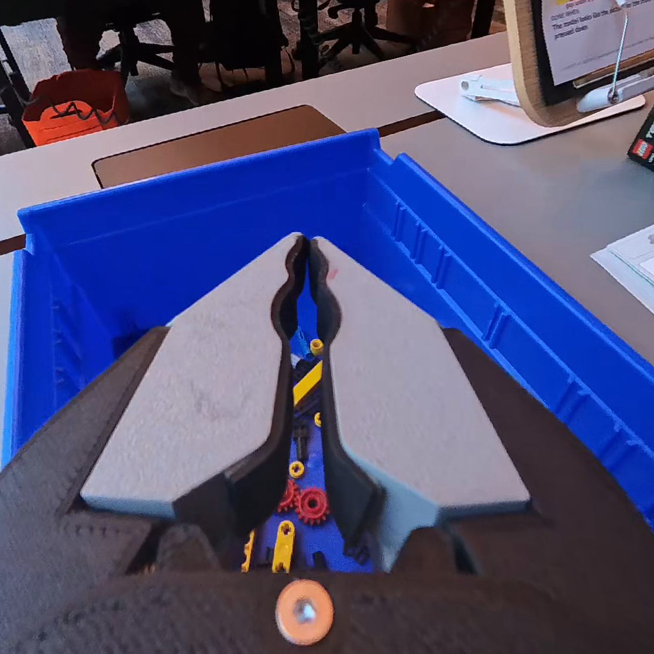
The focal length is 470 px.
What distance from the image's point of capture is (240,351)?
3.53 inches

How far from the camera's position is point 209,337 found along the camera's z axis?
92 millimetres

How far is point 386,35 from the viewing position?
227.4 centimetres

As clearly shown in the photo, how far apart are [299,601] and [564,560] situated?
0.033 metres

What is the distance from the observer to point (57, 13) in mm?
1260

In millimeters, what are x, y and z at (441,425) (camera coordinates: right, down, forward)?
(18, 15, 78)

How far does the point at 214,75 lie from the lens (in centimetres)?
226.7

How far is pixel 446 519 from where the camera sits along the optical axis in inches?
2.62

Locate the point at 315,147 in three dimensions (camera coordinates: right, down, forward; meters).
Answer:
(-0.009, -0.113, 0.281)

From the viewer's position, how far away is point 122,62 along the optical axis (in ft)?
6.958

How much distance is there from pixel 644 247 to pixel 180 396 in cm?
36.4

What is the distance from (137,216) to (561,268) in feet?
0.986

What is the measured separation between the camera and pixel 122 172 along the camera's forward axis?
0.446 m

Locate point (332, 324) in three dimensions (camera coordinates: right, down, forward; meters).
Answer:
(0.000, -0.001, 0.100)

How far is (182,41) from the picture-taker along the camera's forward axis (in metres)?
1.974
